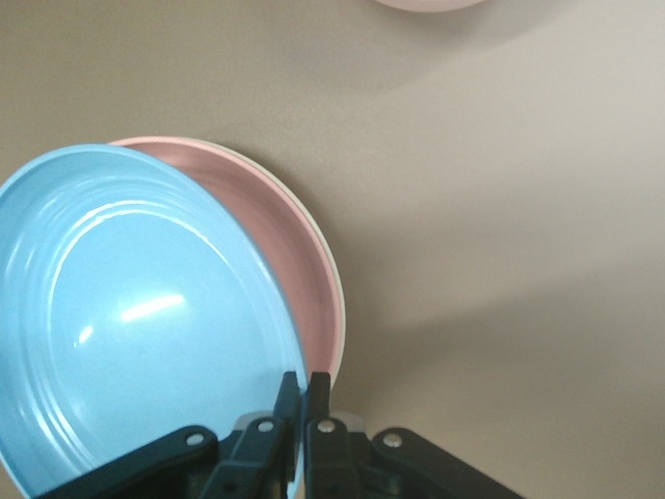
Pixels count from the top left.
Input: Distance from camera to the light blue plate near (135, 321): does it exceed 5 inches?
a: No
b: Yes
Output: b
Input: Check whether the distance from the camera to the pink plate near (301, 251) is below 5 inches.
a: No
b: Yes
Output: a
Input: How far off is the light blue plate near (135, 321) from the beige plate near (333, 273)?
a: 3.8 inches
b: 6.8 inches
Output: a
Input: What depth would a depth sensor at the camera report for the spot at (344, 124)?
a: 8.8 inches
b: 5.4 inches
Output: a
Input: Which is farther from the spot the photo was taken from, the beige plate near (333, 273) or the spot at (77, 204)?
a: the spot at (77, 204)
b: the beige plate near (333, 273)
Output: b
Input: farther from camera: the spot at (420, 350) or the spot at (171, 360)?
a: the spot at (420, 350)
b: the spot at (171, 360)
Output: a
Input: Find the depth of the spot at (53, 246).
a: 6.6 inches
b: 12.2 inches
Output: a
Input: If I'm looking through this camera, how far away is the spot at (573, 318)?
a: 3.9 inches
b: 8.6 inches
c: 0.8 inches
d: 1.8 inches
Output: b
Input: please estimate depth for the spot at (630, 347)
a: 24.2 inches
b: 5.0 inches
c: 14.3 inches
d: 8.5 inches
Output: d
